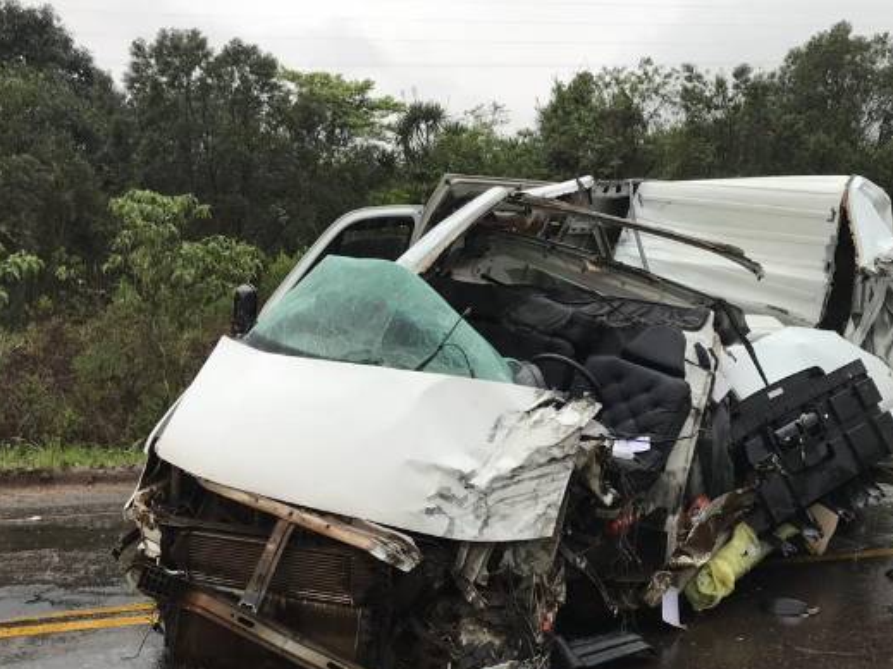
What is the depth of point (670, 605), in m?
4.78
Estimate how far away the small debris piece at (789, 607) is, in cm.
513.7
